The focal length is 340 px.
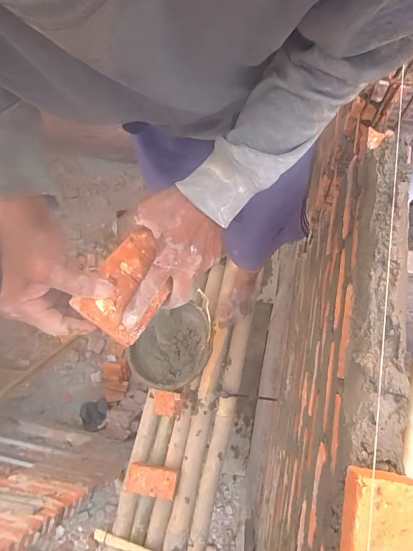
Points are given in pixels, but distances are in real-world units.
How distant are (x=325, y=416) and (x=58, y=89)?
0.57 meters

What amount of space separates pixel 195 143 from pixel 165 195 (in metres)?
0.34

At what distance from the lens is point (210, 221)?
386mm

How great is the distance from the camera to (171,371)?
3.567 ft

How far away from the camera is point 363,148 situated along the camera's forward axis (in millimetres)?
596

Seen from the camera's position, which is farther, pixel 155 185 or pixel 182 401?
pixel 182 401

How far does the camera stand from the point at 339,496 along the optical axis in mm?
426

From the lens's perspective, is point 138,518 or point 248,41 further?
point 138,518

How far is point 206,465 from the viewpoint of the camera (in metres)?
1.14

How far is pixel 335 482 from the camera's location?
0.44 meters

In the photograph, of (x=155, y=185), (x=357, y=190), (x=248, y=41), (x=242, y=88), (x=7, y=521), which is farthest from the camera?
(x=7, y=521)

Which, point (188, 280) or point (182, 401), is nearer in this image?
point (188, 280)

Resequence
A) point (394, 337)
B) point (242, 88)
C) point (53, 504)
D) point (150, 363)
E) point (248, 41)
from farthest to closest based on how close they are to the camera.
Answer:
point (53, 504)
point (150, 363)
point (394, 337)
point (242, 88)
point (248, 41)

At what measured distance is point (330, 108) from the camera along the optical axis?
1.157 ft

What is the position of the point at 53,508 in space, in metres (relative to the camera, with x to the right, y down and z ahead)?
(-0.763, 1.178, 1.763)

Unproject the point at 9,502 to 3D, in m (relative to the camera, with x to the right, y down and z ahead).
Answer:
(-0.959, 1.116, 1.729)

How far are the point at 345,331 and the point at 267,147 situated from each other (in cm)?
30.9

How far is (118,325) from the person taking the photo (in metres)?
0.36

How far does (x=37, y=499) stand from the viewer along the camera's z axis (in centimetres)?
179.3

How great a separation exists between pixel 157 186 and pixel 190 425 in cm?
84.8

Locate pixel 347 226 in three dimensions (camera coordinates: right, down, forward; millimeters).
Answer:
(274, -94, 629)

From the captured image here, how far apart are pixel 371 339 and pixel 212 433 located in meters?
0.90

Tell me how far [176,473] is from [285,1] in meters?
1.27
